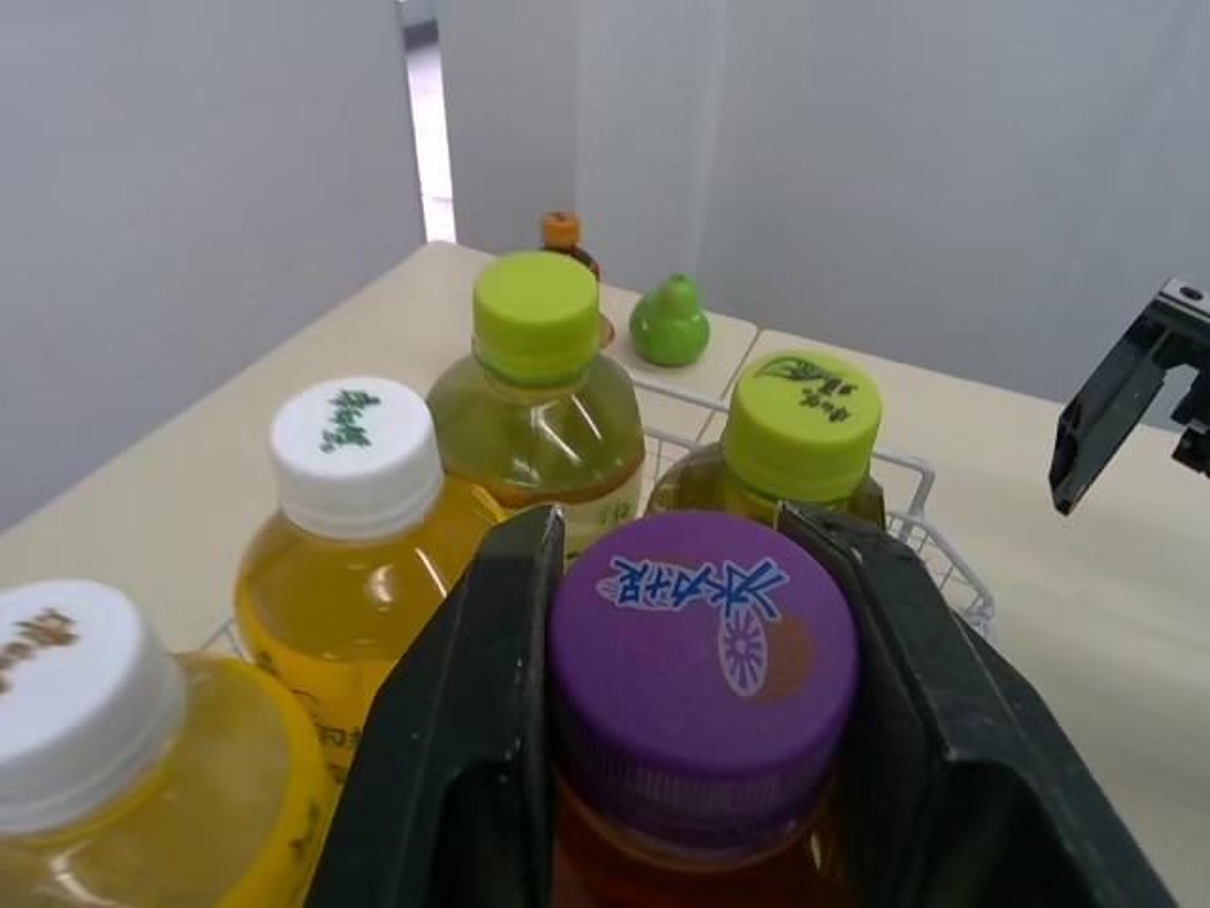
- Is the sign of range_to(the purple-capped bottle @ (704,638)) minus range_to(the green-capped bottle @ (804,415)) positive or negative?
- negative
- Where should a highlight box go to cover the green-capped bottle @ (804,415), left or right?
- right
